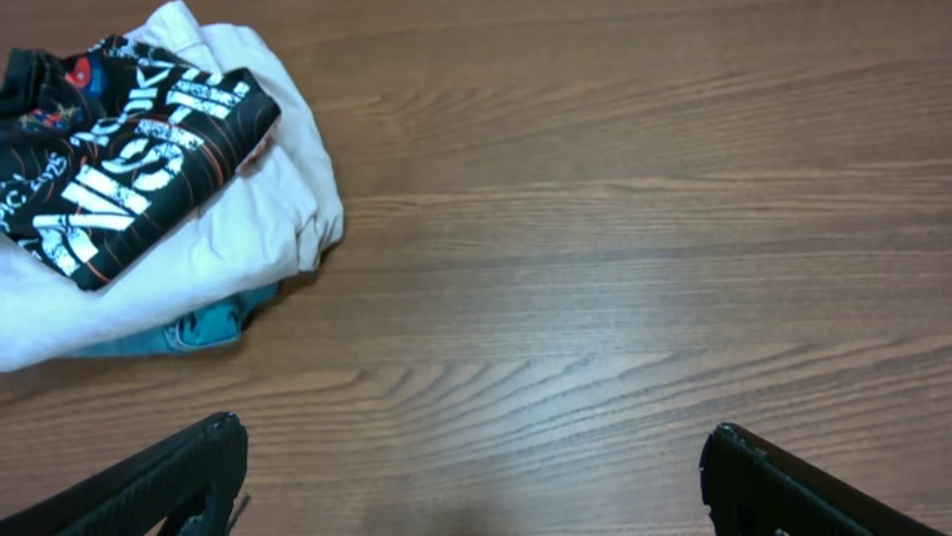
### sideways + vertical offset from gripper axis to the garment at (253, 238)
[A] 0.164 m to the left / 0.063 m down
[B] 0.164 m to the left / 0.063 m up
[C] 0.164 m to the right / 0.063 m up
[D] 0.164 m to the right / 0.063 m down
[A] 0.164 m to the left / 0.063 m down

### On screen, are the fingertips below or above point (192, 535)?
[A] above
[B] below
[A] above

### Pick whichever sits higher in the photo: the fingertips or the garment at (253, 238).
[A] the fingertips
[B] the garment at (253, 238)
[B] the garment at (253, 238)

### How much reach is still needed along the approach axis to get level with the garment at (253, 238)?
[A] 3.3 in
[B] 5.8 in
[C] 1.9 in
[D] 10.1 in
[D] 10.1 in

